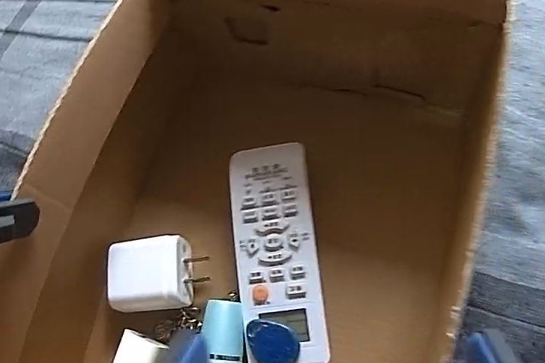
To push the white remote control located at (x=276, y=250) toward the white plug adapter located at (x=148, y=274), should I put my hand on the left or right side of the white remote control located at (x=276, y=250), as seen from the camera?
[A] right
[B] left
A
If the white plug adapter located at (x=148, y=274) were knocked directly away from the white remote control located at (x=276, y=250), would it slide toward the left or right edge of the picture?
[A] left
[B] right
A
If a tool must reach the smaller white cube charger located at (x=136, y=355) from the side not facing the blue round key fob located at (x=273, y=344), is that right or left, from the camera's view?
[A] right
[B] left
B
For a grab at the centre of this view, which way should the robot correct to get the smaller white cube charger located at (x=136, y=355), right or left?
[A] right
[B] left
B
